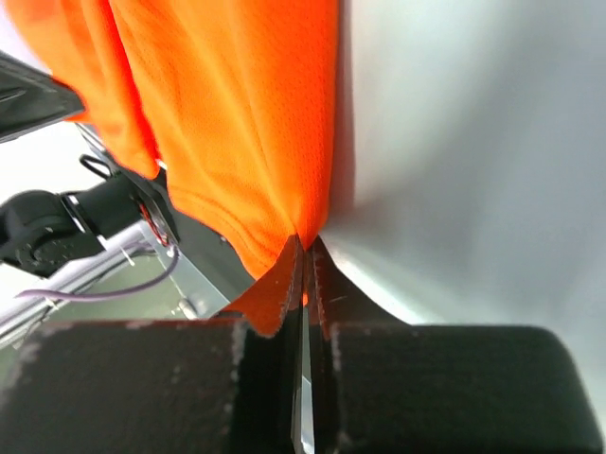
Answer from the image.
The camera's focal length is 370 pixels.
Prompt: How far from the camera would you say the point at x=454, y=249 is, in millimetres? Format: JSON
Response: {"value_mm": 111}

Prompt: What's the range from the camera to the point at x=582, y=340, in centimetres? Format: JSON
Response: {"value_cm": 9.3}

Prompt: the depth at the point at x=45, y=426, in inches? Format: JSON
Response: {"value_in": 1.2}

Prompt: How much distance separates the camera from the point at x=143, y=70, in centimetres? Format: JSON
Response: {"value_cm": 17.6}

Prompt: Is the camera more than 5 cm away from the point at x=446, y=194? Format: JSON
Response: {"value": true}

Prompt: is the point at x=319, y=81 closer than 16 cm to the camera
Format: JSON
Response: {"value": true}

